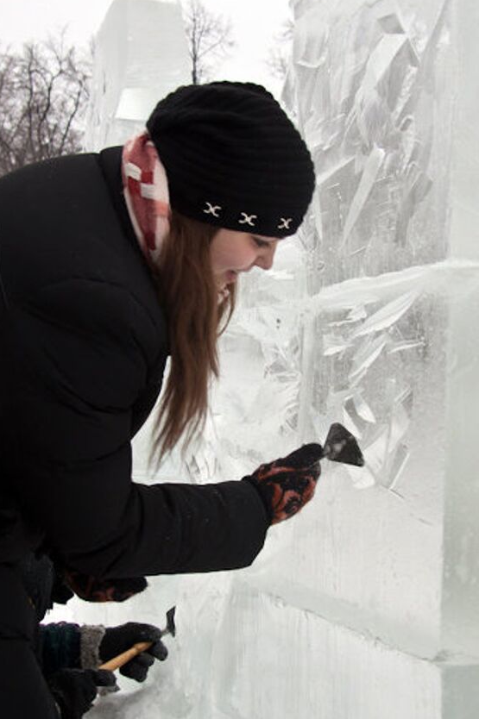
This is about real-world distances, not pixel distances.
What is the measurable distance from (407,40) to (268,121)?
23.2 inches

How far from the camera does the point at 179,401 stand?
133 cm

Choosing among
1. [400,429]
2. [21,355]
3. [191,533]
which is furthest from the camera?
[400,429]

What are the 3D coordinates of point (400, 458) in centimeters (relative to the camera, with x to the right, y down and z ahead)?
(28, 17, 158)

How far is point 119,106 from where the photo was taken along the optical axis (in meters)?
3.35

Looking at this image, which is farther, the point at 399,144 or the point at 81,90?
the point at 81,90

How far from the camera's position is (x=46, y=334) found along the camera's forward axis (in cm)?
107

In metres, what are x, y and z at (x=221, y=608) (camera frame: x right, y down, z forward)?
(-0.04, 0.60, 2.17)

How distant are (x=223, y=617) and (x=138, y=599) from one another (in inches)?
31.6

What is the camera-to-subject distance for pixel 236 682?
2.03m

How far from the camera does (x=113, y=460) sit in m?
1.16

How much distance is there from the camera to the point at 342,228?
180 centimetres

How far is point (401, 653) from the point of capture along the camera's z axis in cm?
153

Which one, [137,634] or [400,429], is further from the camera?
[137,634]

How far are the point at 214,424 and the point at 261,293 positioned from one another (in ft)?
1.27

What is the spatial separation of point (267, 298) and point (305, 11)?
67 cm

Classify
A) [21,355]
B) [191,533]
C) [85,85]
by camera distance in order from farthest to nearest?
[85,85]
[191,533]
[21,355]

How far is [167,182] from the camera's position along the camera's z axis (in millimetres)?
1184

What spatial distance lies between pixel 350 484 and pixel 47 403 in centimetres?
79

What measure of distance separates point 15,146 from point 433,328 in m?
20.9

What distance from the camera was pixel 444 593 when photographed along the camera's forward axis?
148cm

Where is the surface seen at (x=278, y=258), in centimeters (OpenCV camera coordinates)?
(10, -25, 225)
